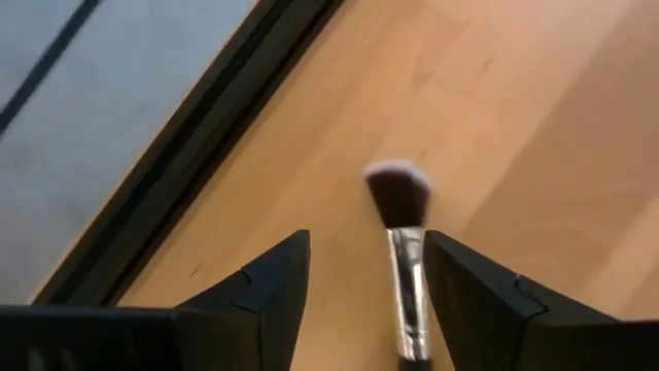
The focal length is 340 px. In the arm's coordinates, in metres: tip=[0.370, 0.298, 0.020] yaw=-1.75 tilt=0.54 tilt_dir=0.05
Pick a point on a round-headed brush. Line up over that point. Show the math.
Round-headed brush: at (405, 257)
Where the gripper would land: (366, 247)
Offset right in the image ≈ 0.015 m
Offset up in the image ≈ -0.004 m
Image right, in the arm's axes = (cos(yaw), sin(yaw)) = (cos(-1.75), sin(-1.75)) = (-0.178, -0.984)
Image up, in the arm's axes = (-sin(yaw), cos(yaw)) = (0.984, -0.178)
Move = offset right × image right + offset up × image up = 0.015 × (-0.178, -0.984) + (-0.004) × (0.984, -0.178) = (-0.007, -0.014) m
Target = tip + move = (0.370, 0.298) + (-0.007, -0.014) = (0.363, 0.284) m
Distance to move = √((-0.007)² + (-0.014)²) = 0.016 m
Already lined up (within 0.02 m)? 0.016 < 0.02, so yes
